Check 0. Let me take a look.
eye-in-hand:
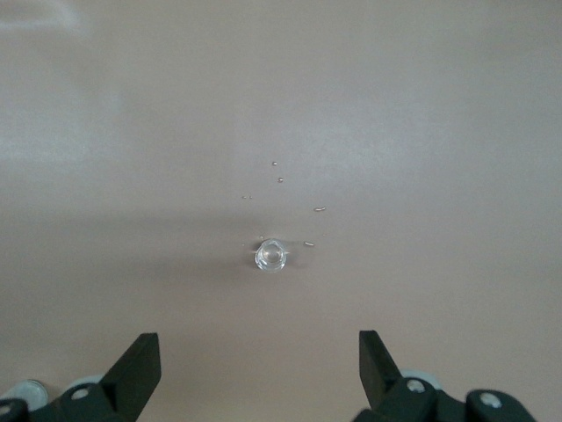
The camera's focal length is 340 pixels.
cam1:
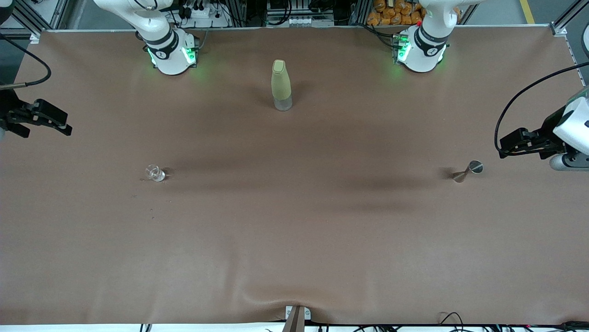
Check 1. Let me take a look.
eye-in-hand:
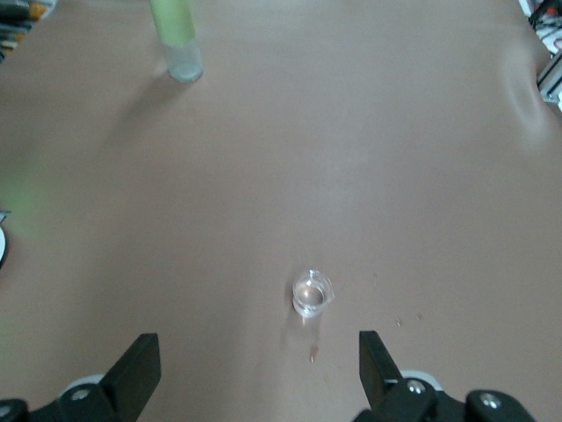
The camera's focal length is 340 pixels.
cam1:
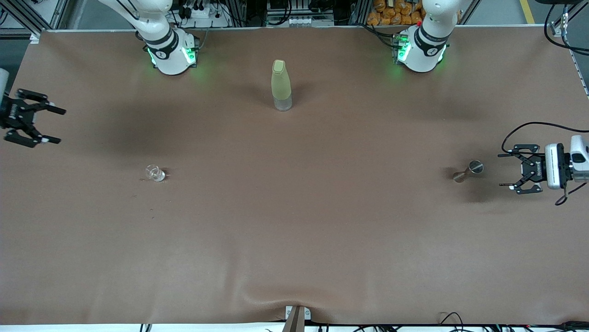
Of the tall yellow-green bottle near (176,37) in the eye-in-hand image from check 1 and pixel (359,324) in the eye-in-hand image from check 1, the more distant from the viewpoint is the tall yellow-green bottle near (176,37) in the eye-in-hand image from check 1.
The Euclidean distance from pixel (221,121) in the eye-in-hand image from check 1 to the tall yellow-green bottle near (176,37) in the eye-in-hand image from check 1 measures 17.4 centimeters.
